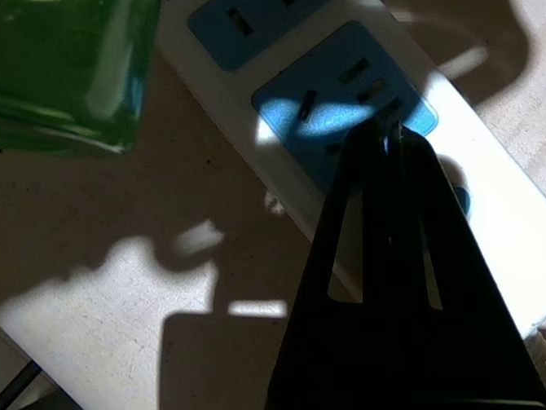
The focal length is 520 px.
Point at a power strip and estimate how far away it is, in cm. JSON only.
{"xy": [528, 228], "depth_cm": 12.5}
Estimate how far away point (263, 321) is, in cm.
15.3
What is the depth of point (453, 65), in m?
0.157
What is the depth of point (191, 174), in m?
0.151
